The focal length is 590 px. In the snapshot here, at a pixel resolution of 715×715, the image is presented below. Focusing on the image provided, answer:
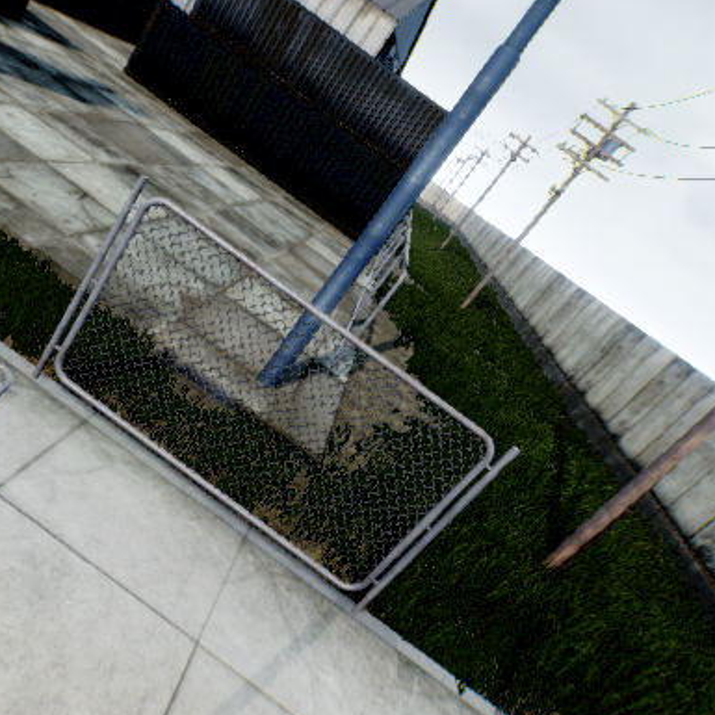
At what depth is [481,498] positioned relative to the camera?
32.5ft

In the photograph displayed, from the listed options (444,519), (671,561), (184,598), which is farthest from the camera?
(671,561)

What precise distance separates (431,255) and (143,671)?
3508cm

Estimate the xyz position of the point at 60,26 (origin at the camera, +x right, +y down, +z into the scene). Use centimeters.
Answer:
(-1187, -1321, 2216)

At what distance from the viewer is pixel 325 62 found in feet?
79.6

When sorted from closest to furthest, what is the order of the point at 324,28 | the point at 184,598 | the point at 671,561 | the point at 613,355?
the point at 184,598, the point at 671,561, the point at 613,355, the point at 324,28

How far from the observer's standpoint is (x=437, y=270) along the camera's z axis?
3150cm

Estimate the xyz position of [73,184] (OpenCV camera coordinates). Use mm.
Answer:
(-4979, -3025, 9772)

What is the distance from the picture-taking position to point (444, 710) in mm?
5490

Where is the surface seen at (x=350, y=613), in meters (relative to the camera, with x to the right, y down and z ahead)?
(-0.10, 2.41, 5.66)

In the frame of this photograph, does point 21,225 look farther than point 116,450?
Yes

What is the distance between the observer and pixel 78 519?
437 centimetres

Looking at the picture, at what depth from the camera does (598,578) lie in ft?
33.0

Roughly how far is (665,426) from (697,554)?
4.45m

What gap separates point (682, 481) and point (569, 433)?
10.2ft

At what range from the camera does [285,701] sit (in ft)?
14.4

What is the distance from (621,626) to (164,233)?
9548 mm

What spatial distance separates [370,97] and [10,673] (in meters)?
24.9

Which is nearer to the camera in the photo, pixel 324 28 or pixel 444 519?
pixel 444 519

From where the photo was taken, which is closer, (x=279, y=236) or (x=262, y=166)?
(x=279, y=236)

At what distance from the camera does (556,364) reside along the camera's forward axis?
1012 inches

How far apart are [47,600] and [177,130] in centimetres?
1904

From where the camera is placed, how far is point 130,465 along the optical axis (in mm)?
5235
